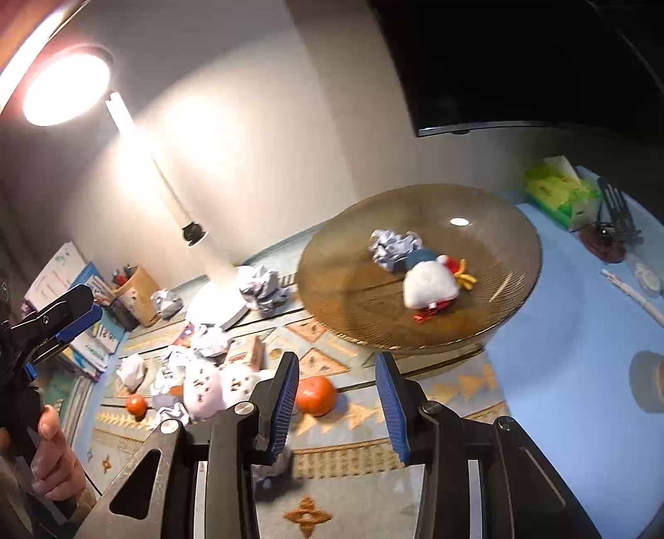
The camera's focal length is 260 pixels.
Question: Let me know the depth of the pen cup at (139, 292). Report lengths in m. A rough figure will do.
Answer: 0.44

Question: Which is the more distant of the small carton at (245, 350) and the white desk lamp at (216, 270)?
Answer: white desk lamp

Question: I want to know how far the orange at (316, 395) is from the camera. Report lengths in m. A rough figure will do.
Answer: 0.22

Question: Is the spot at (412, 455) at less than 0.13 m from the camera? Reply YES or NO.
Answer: YES

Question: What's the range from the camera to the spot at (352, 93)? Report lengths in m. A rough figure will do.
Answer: 0.29

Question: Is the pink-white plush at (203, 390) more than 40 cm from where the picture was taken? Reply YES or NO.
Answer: NO

